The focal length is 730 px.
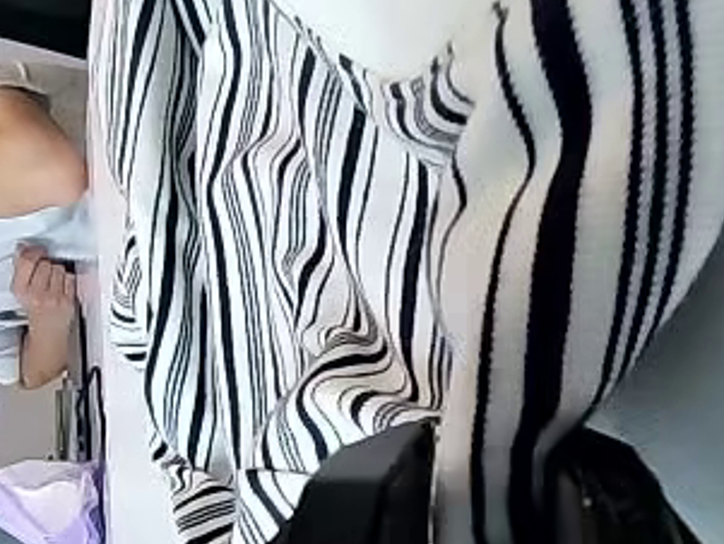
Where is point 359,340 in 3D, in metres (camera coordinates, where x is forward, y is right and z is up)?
(0.149, -0.001, -0.014)

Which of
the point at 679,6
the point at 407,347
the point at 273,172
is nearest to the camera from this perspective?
the point at 679,6

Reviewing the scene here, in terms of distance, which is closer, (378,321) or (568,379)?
(568,379)

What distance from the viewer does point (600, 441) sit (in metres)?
0.074

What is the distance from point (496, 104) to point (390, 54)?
0.051m

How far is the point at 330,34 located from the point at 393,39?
0.083 ft

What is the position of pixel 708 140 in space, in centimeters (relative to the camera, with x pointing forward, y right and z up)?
(7.0, 3.4, 1.3)

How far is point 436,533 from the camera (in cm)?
8.0

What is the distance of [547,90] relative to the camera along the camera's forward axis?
74mm

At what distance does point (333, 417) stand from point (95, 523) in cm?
66.9

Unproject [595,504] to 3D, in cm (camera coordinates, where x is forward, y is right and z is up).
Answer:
(6.4, 2.2, -2.2)

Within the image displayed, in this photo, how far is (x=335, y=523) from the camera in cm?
6.8

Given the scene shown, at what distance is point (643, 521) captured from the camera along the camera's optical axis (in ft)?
0.204

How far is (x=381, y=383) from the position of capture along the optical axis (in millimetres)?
136

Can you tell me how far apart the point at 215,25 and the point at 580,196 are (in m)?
0.202

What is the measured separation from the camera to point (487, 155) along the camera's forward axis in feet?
0.260

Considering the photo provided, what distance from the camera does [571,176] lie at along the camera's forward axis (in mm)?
72

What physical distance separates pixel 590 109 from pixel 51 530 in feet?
2.577

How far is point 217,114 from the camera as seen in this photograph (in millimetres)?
261

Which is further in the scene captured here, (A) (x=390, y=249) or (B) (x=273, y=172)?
(B) (x=273, y=172)

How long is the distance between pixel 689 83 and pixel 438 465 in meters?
0.047

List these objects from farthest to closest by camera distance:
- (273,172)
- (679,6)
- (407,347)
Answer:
(273,172) > (407,347) > (679,6)
